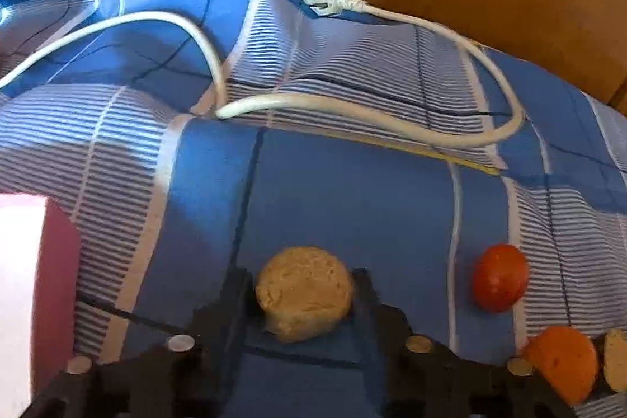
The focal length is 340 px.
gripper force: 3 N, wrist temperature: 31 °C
How far should the jaws open to grab the item at (303, 293)?

~0.032 m.

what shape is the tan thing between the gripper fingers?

roughly round

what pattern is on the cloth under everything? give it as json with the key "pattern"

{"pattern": "stripes and checks"}

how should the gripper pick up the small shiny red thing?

gently, without squeezing hard

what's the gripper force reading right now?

the gripper force is 3 N.

